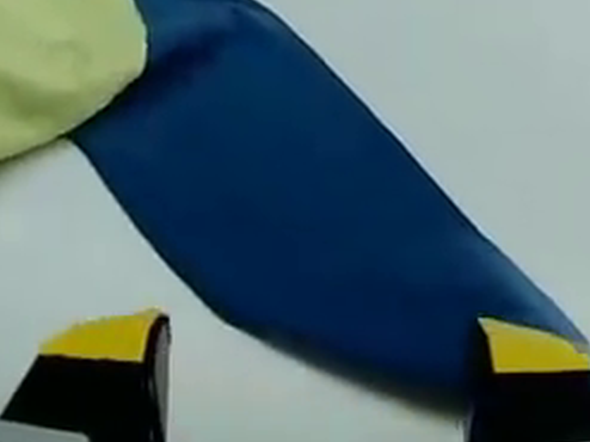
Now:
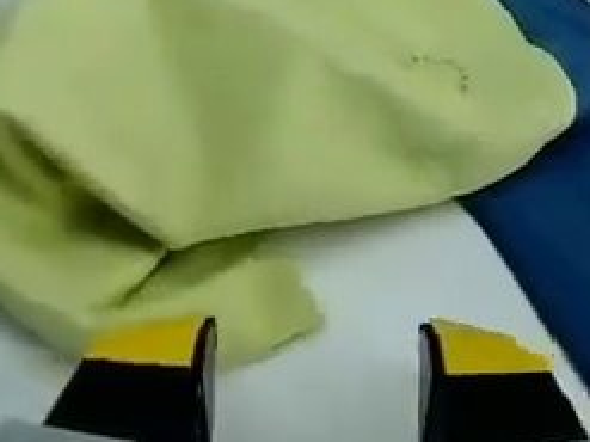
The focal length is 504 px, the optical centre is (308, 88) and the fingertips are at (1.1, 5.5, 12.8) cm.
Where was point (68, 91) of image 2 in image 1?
out of view
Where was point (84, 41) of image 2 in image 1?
out of view
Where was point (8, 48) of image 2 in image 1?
out of view
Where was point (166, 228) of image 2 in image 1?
out of view
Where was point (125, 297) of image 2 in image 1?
out of view
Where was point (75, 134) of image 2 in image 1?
out of view
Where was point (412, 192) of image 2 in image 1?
[30, 136]
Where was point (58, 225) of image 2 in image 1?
out of view
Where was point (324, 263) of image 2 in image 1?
out of view
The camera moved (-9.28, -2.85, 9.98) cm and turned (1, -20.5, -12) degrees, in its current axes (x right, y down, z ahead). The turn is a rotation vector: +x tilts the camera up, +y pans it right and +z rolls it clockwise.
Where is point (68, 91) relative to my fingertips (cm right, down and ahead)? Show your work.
Match in image 1: out of view, so can't triangulate
Depth: about 15.1 cm
Right of the camera: about -7.8 cm
Down from the camera: about 0.1 cm
Offset = (right, down, depth) - fingertips = (-7.8, 0.1, 15.1) - (1.1, 5.5, 12.8) = (-8.9, -5.4, 2.3) cm
Would the fingertips close on that exact spot? no
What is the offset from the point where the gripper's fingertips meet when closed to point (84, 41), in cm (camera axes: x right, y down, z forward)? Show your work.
Match in image 1: out of view, so can't triangulate
Depth: about 16.4 cm
Right of the camera: about -7.8 cm
Down from the camera: about -1.7 cm
Offset = (right, down, depth) - fingertips = (-7.8, -1.7, 16.4) - (1.1, 5.5, 12.8) = (-8.9, -7.2, 3.6) cm
Would the fingertips close on that exact spot? no
